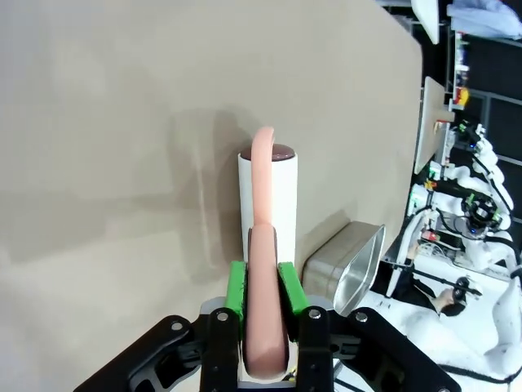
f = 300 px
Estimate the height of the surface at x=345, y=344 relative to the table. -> about 135mm
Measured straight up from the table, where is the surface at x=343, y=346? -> about 135mm
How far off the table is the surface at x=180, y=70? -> about 0mm
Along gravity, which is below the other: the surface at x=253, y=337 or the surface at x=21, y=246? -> the surface at x=21, y=246
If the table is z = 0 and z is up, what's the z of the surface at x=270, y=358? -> about 113mm
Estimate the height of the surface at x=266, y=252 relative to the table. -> about 71mm
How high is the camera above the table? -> about 157mm
